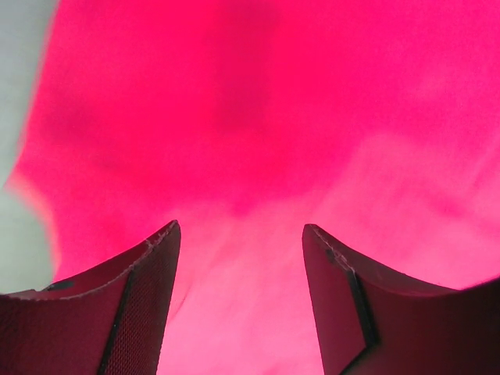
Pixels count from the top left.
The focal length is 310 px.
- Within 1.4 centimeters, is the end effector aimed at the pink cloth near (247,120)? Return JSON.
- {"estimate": false}
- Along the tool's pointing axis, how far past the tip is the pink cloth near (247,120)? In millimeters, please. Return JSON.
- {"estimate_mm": 41}
